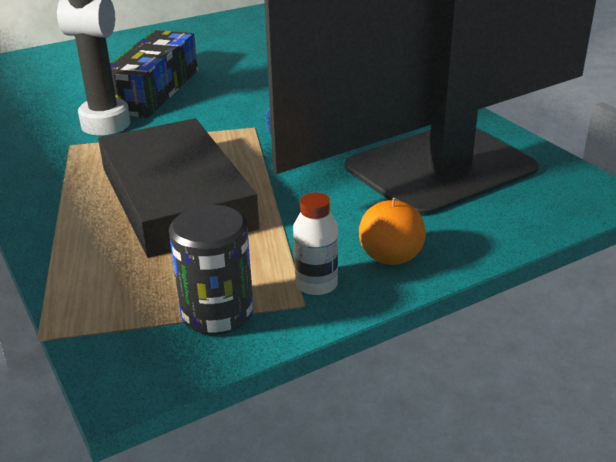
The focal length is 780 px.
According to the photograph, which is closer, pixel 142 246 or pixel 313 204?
pixel 313 204

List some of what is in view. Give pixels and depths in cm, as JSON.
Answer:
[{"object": "box", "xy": [172, 179], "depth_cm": 93.4}, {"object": "monitor", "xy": [414, 83], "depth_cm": 94.6}, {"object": "can", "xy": [212, 268], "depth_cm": 72.2}]

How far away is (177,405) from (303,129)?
0.349 metres

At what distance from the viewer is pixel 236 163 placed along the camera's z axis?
1.068 metres

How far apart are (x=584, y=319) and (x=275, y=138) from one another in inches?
50.55

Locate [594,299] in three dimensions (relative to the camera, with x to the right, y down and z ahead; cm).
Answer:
(71.8, 17.3, 195.7)

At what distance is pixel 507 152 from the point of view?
1.061m

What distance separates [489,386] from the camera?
1712mm

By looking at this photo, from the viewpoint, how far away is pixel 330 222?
0.787 meters

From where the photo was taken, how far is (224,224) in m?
0.734

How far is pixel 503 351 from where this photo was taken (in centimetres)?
180.4

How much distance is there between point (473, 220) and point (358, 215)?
0.138 m

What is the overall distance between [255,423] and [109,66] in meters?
0.837

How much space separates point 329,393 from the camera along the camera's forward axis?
5.583ft

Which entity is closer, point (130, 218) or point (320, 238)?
point (320, 238)

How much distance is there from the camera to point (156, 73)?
1208 mm

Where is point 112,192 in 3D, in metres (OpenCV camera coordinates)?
(-0.253, -0.050, 1.010)

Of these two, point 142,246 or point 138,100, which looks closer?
point 142,246
